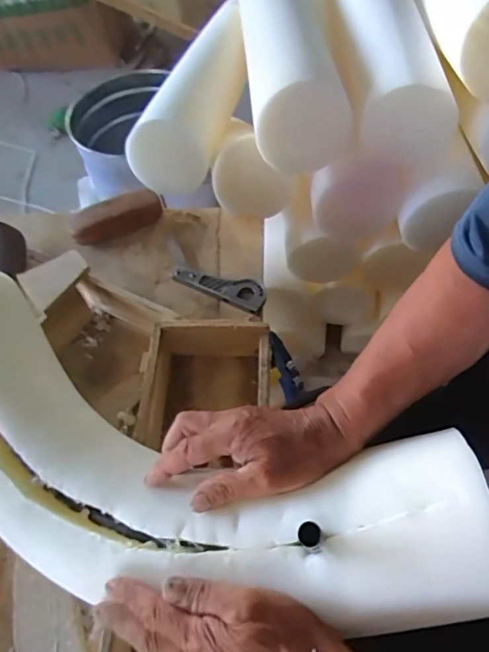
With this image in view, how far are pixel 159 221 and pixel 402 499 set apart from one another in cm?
62.7

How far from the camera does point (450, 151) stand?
0.691 m

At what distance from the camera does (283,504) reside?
1.219 ft

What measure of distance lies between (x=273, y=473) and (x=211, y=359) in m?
0.344

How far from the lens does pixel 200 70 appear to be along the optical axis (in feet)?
2.806

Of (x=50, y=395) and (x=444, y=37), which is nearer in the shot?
(x=50, y=395)

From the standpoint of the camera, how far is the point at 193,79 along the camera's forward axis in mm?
829

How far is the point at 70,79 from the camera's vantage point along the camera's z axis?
68.58 inches

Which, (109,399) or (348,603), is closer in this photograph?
(348,603)

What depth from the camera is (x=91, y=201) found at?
130.6cm

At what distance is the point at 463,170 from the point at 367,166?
0.429ft

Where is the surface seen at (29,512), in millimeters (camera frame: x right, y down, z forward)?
(-182, 157, 413)

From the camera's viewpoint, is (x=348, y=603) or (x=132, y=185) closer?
(x=348, y=603)

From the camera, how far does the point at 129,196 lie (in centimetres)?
82.4

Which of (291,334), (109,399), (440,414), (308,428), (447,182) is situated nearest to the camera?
(308,428)

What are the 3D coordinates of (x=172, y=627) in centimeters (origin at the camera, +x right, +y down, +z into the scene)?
(-5.0, 20.8, 33.7)

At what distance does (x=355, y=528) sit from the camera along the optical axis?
0.345 meters

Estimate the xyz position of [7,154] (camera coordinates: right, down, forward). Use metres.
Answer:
(-0.724, -0.524, 1.496)

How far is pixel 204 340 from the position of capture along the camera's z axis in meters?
0.667

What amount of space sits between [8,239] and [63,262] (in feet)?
0.600

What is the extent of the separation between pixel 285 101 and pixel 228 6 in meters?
0.669

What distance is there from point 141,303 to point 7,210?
1.013 meters

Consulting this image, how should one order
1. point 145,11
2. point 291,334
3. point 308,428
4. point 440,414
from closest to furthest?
point 308,428
point 440,414
point 291,334
point 145,11
